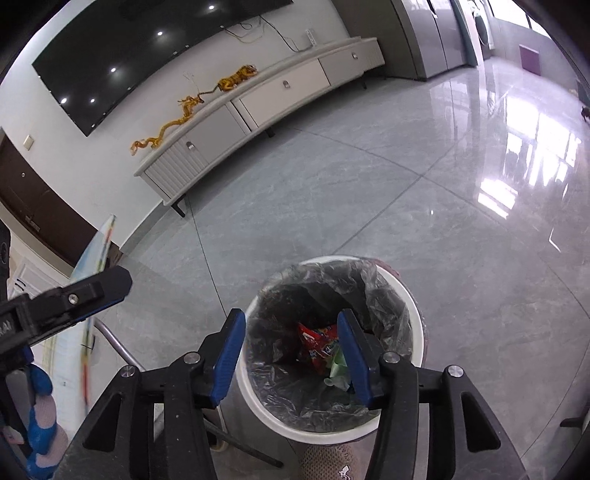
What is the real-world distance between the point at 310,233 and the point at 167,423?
2.321 ft

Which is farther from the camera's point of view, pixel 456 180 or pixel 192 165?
pixel 192 165

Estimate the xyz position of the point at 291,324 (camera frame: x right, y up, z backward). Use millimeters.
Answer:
(1, -109, -357)

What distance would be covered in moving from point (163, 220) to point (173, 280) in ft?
2.172

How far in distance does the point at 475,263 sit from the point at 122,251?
79.48 inches

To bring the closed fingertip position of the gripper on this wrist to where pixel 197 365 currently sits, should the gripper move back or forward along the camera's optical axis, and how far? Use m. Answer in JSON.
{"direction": "back", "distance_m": 0.053}

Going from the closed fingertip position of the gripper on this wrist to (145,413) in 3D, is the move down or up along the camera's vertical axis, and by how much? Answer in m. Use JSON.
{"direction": "down", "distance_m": 0.023}

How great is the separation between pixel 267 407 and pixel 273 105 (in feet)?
4.453

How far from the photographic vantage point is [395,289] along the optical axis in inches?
9.59

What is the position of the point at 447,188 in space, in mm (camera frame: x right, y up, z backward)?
(508, 223, -586)

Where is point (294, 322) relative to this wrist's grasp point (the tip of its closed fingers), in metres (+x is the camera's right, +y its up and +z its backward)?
(0.004, -0.069, -0.229)

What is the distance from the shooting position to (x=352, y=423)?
0.626 feet

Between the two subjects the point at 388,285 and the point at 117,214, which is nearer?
the point at 388,285

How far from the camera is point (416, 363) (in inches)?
7.89

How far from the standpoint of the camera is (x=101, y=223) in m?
1.197

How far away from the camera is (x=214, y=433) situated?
32.9cm

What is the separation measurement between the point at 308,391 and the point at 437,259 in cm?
45.9

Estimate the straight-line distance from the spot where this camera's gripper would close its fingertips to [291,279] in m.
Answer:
0.181

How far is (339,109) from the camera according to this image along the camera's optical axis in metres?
1.173

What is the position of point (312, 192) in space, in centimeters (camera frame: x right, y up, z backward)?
(8.2, 24.8, -83.9)

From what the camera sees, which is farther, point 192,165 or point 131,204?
point 131,204

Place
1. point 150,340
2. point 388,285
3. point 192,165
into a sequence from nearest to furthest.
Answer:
point 388,285
point 150,340
point 192,165

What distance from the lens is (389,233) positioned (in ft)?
1.986

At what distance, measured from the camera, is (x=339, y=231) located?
687mm

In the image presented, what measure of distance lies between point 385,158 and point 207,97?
3.492 ft

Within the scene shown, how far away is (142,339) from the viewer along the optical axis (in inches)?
32.67

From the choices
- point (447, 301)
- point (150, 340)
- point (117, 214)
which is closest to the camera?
point (447, 301)
